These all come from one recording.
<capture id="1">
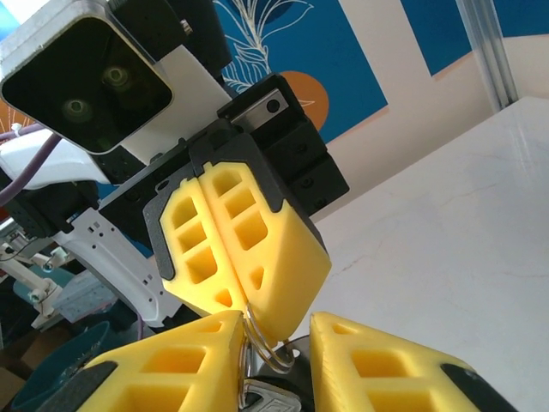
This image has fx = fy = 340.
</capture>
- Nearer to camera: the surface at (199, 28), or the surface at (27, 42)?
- the surface at (27, 42)
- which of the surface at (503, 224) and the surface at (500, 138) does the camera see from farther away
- the surface at (500, 138)
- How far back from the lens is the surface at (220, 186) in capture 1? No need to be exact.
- 126 mm
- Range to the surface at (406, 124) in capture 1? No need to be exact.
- 773 mm
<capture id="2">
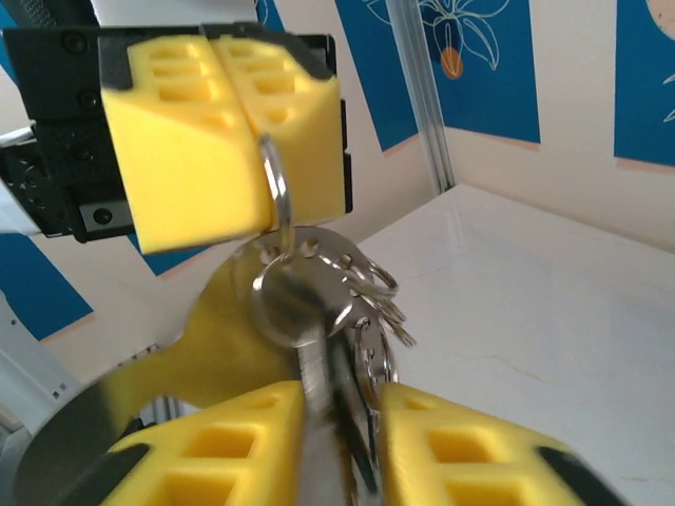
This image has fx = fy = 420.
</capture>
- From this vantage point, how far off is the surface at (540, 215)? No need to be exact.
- 736 mm
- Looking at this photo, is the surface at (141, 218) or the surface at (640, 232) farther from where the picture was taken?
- the surface at (640, 232)
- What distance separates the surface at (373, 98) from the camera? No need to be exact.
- 835 mm
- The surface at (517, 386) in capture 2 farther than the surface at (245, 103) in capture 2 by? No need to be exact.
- 410 mm
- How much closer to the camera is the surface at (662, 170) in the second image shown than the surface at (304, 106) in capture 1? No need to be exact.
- 204 mm
